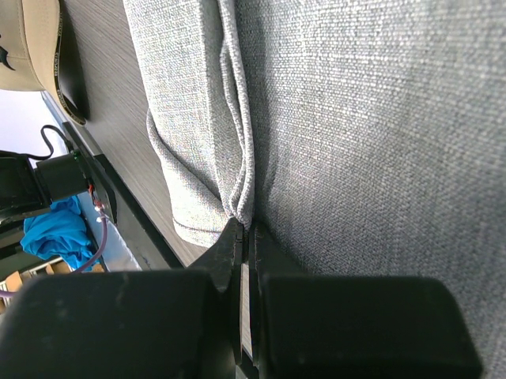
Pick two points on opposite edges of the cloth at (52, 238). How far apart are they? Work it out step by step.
Real size: about 15.8 cm
Edge pixels: (23, 248), (85, 229)
Size in pixels = sqrt((85 - 23)^2 + (248 - 229)^2) = 65 px
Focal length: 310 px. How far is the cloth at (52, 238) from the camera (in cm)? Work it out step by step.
Depth = focal length * real size / size in pixels = 310 * 15.8 / 65 = 75.4 cm
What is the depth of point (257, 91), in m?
0.12
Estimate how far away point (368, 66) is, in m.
0.08
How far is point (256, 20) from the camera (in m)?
0.10
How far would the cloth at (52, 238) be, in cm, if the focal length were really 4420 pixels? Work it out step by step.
Depth = focal length * real size / size in pixels = 4420 * 15.8 / 65 = 1074.4 cm
